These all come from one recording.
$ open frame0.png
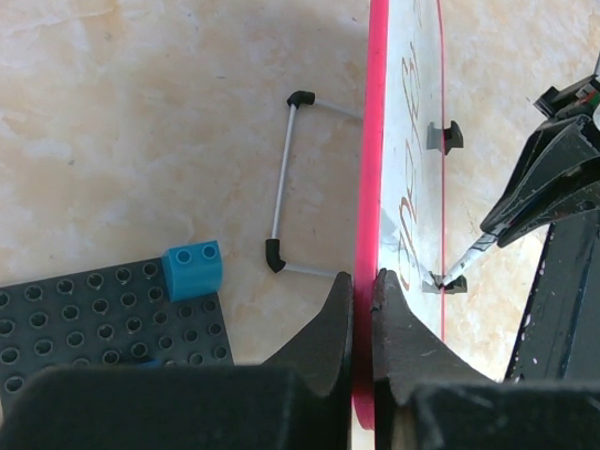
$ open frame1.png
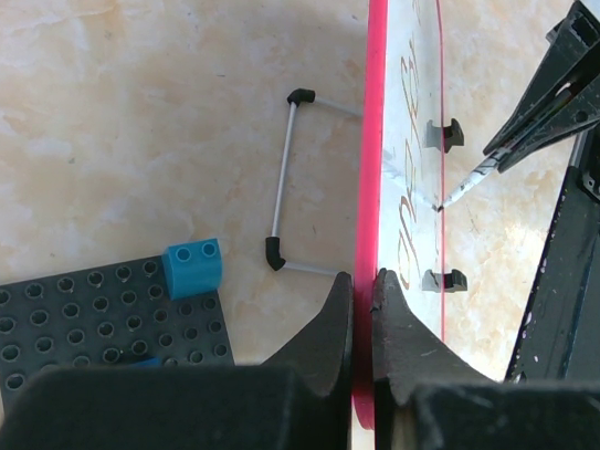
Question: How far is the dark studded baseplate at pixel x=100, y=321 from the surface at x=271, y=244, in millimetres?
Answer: Around 124 mm.

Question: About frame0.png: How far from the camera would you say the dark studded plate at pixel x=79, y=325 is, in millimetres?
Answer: Somewhere near 308 mm.

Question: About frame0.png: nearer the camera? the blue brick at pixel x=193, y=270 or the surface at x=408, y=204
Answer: The surface at x=408, y=204 is nearer.

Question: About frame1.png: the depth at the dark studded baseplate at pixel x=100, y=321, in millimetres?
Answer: Roughly 313 mm.

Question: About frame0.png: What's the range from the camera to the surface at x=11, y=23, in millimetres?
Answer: Maybe 346 mm.

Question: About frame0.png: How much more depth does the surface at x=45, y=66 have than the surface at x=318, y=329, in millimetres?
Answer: 247 mm, approximately.

